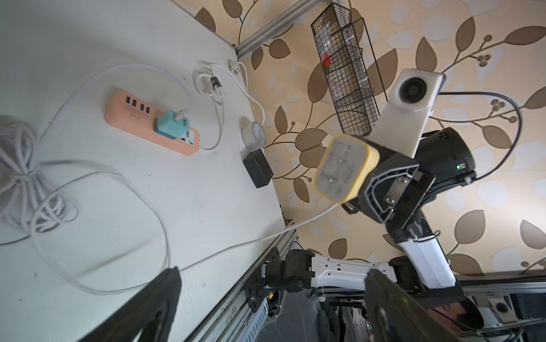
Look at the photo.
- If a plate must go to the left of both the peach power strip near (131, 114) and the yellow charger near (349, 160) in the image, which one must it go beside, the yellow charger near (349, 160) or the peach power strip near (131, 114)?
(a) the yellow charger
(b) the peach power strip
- b
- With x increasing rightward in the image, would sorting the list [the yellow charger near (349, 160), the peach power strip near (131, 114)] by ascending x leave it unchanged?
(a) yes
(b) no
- b
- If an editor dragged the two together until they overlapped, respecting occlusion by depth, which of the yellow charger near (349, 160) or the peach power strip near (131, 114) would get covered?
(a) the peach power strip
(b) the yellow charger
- a
